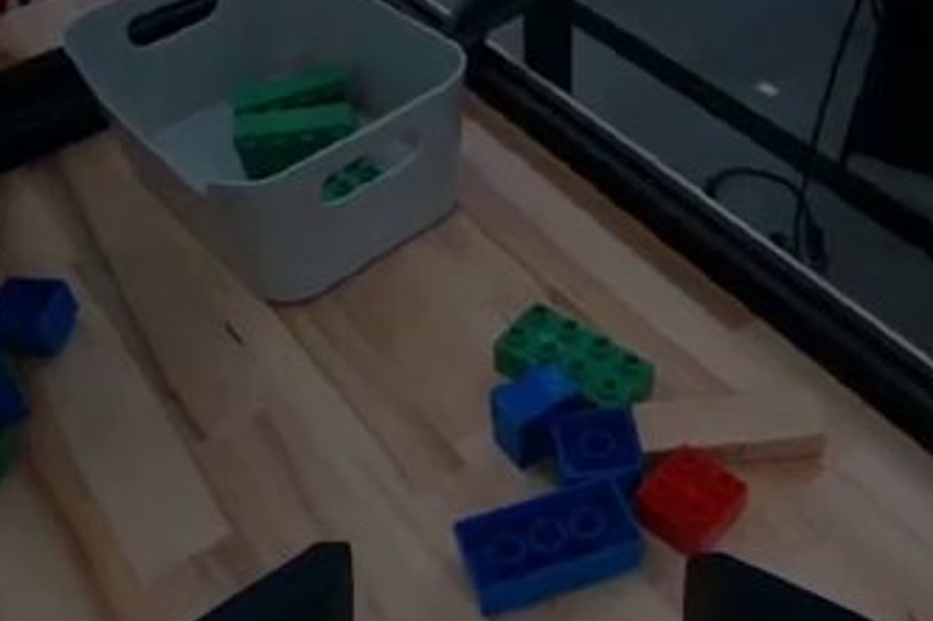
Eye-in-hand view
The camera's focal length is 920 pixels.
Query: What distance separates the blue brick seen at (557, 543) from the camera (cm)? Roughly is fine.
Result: About 34 cm
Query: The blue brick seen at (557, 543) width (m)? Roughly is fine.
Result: About 0.03 m
